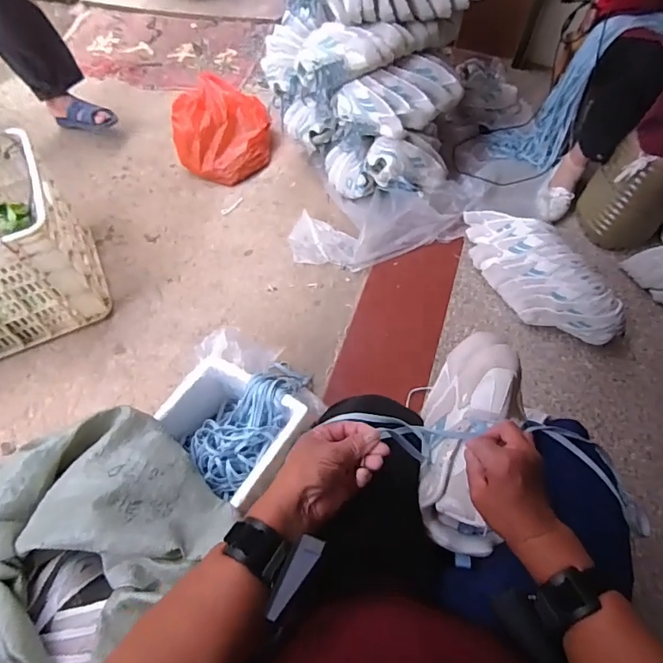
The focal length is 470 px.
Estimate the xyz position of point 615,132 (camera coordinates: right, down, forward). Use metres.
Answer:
(0.677, -0.469, 1.094)

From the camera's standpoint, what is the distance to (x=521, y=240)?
1085mm

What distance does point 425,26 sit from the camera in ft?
3.852

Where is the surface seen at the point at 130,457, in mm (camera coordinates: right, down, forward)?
(-334, 213, 805)

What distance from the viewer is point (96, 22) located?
1996 mm

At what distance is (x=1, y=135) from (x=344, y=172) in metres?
0.824

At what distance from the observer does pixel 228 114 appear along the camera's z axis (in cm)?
146.0

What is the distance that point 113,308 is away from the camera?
1256 mm

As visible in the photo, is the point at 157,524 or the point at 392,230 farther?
the point at 392,230

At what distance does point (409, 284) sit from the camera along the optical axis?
3.873ft

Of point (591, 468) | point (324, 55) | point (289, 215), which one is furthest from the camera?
point (289, 215)

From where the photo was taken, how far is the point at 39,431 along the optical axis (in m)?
1.066

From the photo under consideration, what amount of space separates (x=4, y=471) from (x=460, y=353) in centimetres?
77.3

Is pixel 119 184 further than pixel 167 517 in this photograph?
Yes

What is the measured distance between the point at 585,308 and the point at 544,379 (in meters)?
0.179

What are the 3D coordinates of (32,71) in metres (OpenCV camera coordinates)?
(-0.874, -0.763, 1.487)

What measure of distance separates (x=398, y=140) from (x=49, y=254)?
2.780 feet

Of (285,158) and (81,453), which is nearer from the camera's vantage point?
(81,453)

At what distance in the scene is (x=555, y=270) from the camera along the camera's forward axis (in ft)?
3.323

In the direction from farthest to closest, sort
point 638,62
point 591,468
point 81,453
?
1. point 638,62
2. point 81,453
3. point 591,468

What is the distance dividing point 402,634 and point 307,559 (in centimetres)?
10.7

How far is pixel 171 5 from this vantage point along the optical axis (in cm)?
208.6

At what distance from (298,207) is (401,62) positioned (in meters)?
0.458
